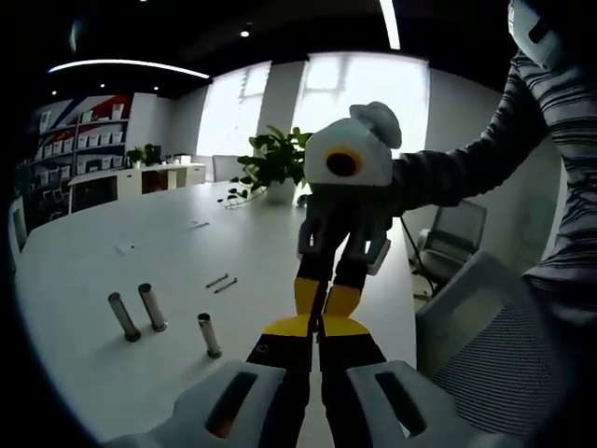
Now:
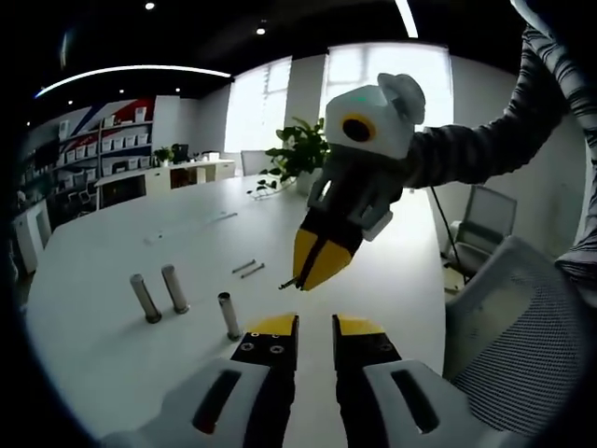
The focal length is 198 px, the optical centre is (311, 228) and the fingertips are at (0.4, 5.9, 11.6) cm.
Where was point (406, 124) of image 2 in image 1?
[386, 152]
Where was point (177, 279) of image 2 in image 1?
[154, 297]
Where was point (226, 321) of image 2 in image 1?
[206, 339]
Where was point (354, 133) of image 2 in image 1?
[338, 167]
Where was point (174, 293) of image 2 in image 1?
[152, 311]
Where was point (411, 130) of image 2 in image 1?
[390, 157]
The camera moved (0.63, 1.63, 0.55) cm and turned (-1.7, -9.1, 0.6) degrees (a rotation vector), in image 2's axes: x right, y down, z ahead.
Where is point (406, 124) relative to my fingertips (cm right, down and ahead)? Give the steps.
Same point in image 1: (386, 152)
Lens distortion: too large to triangulate
Depth by eye: about 12.9 cm
Right of the camera: about 7.6 cm
Down from the camera: about -8.2 cm
Offset = (right, down, depth) - fingertips = (7.6, -8.2, 12.9) - (0.4, 5.9, 11.6) = (7.2, -14.1, 1.3) cm
Between the fingers? no
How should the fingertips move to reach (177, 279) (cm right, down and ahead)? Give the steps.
Same point in image 1: (154, 297)
Lens distortion: too large to triangulate
Depth by eye: about 19.8 cm
Right of the camera: about -16.5 cm
Down from the camera: about 6.3 cm
Offset = (right, down, depth) - fingertips = (-16.5, 6.3, 19.8) - (0.4, 5.9, 11.6) = (-16.9, 0.4, 8.2) cm
Between the fingers? no
